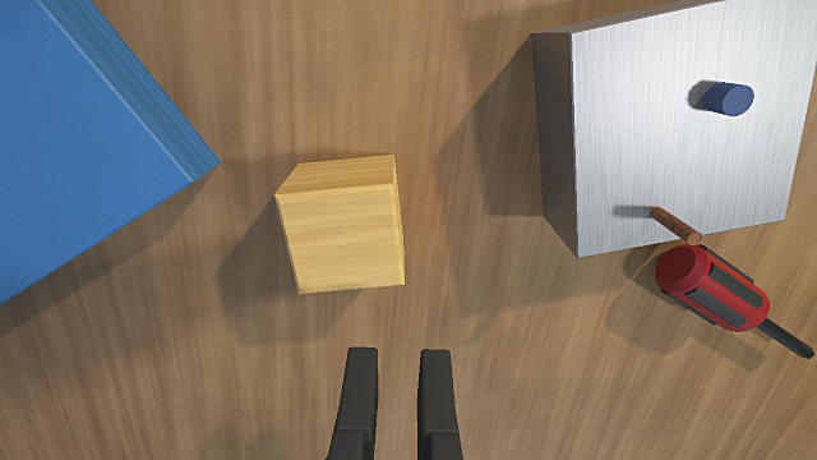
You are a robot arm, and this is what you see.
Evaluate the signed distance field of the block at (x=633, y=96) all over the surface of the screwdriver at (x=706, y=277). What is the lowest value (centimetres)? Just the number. 2.2
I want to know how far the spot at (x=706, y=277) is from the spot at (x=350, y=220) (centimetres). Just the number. 14.7
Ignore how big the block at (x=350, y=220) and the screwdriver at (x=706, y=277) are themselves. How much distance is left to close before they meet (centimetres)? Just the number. 11.4
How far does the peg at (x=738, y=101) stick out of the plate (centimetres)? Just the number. 0.8
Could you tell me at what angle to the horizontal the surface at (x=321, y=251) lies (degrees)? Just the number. 0
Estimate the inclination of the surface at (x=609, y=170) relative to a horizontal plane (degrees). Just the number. 0
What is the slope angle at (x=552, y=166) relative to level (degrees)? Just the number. 90
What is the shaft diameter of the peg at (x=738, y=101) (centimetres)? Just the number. 0.9
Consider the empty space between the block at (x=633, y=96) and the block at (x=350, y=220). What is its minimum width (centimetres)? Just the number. 5.9
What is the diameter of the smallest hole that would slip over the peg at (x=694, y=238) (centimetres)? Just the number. 0.4
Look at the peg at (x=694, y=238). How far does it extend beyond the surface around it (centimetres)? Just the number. 2.0
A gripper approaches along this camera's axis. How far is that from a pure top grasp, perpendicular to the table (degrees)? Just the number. 25
